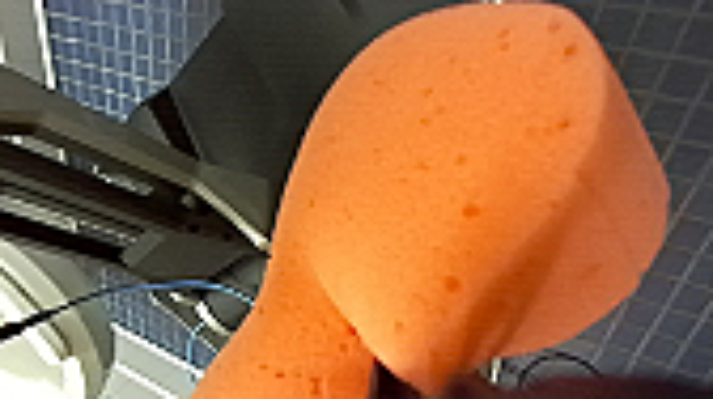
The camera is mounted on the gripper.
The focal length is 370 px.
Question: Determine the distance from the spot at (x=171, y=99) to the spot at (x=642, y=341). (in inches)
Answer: approximately 33.9in

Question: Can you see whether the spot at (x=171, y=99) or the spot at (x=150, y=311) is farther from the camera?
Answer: the spot at (x=150, y=311)

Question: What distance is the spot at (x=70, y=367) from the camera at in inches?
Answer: approximately 24.0in

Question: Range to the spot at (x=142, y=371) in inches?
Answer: approximately 44.7in

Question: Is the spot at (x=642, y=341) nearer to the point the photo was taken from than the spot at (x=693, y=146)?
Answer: no

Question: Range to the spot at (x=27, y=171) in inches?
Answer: approximately 10.3in

